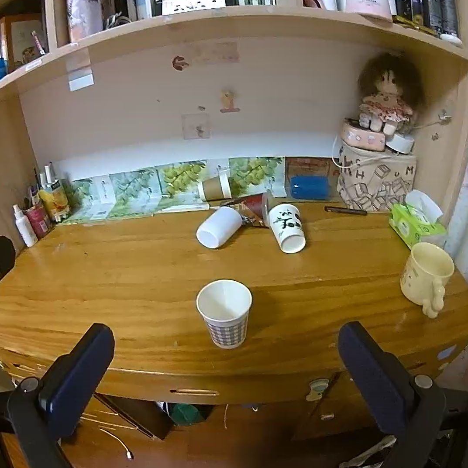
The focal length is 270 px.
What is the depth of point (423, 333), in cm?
33.9
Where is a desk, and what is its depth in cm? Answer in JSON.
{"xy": [118, 279], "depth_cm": 50.5}
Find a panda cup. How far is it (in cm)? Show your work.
Pixel: (287, 227)
Endpoints: (280, 204), (293, 253)
Apparent size = √((293 − 280)² + (253 − 204)²) = 51 px
Real size ≈ 10.4 cm
Depth = focal length × real size ÷ apparent size = 270 × 10.4 ÷ 51 = 55.1 cm
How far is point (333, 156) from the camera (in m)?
0.683
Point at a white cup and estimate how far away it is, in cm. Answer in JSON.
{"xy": [219, 227], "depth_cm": 53.9}
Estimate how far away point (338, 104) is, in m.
0.592
